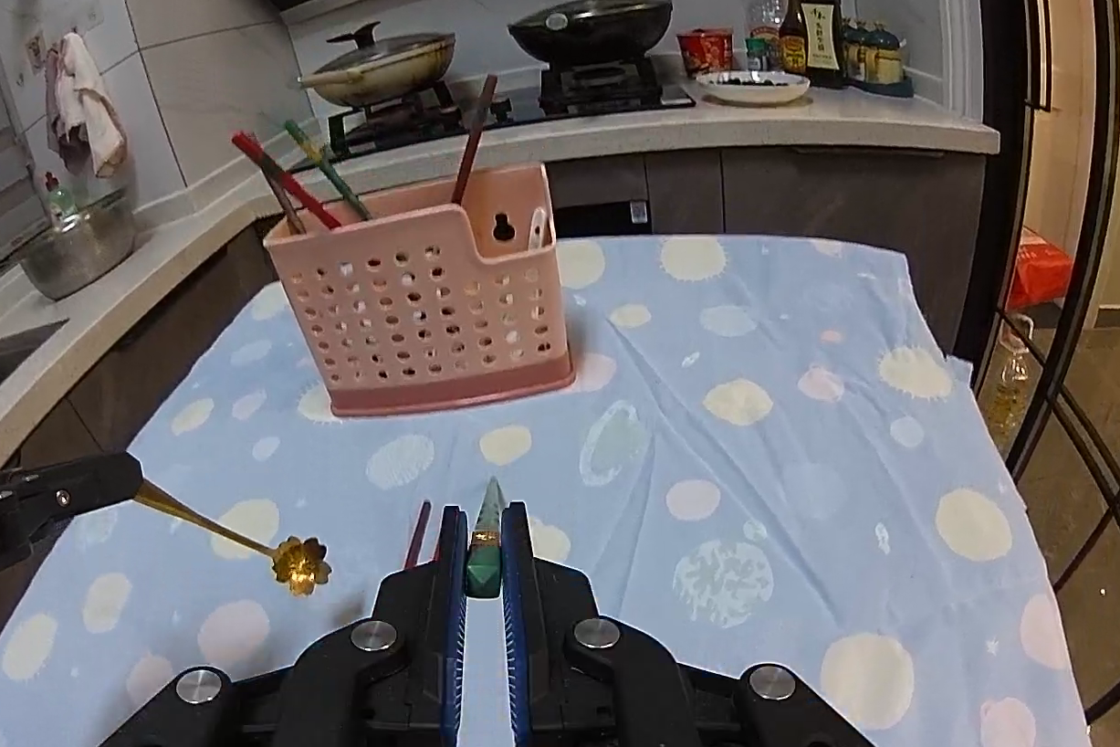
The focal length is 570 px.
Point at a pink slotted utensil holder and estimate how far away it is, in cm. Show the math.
Position in the image: (419, 305)
Edges: (298, 318), (558, 273)
Span in the image = √((558 − 298)² + (318 − 273)²) = 264 px
True span ≈ 17.8 cm
Distance = focal length × true span / span in the image = 570 × 17.8 / 264 = 38.4 cm
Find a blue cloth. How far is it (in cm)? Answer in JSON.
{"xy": [764, 466], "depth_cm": 29.6}
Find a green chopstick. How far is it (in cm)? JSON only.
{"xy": [348, 198], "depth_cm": 37.1}
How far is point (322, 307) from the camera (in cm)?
36.5
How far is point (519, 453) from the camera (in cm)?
35.1
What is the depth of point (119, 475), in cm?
17.5
